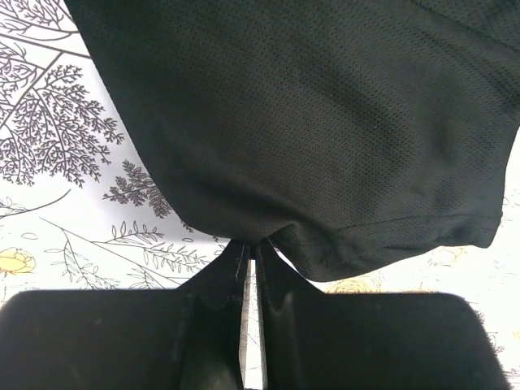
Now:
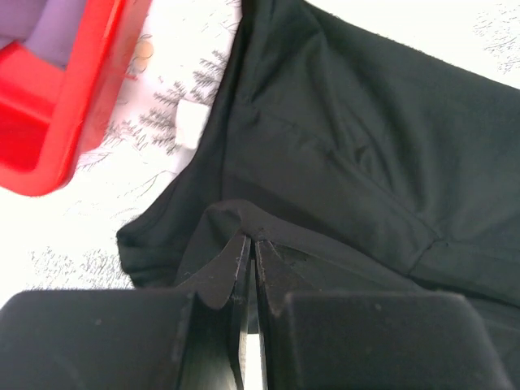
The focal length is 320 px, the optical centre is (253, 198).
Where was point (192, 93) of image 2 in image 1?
out of view
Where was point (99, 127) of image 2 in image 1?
out of view
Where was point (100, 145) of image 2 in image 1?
out of view
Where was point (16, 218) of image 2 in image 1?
out of view
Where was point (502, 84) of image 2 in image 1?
out of view
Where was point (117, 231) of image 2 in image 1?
out of view
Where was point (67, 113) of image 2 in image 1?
out of view
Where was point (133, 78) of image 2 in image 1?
out of view
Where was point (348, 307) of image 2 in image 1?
on the gripper
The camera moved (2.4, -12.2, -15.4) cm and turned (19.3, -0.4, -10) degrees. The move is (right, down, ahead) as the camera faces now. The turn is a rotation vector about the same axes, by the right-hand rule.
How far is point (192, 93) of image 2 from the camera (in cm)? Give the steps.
Same point in image 1: out of view, so can't triangulate
Depth by eye ≈ 22.3 cm
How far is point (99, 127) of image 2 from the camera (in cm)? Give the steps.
Same point in image 1: out of view, so can't triangulate
Depth by eye ≈ 21.0 cm
